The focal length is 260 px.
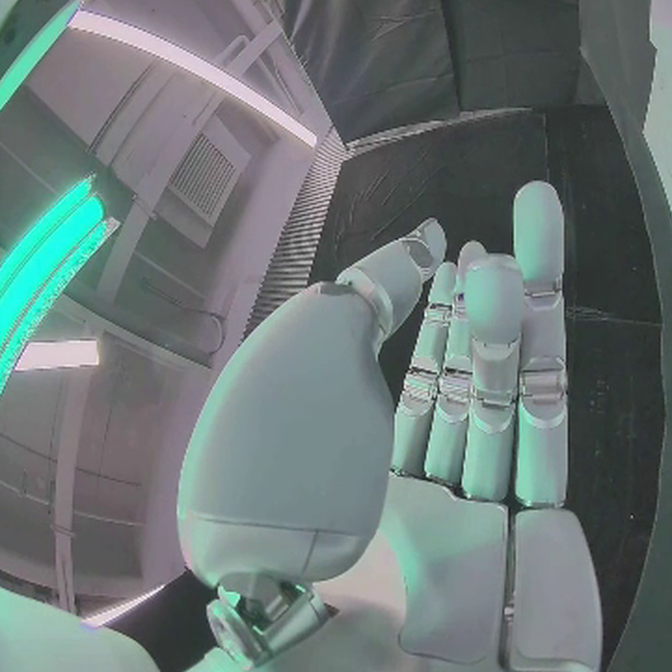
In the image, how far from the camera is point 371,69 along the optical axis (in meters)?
0.88

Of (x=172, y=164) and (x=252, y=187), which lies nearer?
(x=172, y=164)

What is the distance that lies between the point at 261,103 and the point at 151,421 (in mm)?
1526

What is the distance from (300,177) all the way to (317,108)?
714 mm

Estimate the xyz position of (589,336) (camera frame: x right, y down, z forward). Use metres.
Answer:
(0.695, 0.004, 0.471)

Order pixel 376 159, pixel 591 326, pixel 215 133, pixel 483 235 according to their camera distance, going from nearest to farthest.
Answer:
pixel 591 326 → pixel 483 235 → pixel 376 159 → pixel 215 133

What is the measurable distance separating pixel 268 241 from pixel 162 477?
1282 mm

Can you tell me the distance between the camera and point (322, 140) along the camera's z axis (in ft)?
4.75

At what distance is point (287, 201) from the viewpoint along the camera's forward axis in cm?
146.5

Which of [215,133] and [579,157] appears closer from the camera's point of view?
[579,157]

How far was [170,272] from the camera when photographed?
52.44 inches

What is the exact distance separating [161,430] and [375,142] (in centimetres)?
171.7

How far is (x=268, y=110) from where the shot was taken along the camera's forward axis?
1193mm

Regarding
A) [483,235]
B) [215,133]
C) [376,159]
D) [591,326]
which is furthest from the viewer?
[215,133]

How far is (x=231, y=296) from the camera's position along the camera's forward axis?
4.863 ft

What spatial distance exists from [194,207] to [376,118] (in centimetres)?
115.0

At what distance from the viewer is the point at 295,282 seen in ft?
3.69

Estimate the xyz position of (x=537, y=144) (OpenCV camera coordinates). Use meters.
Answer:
(0.751, -0.601, 0.657)

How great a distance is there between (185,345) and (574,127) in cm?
211.0

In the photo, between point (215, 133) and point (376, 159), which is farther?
point (215, 133)

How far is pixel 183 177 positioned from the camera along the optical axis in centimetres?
130.4

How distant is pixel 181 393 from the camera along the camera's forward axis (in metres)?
1.33

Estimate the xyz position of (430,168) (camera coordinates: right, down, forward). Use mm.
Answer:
(373, -552, 892)
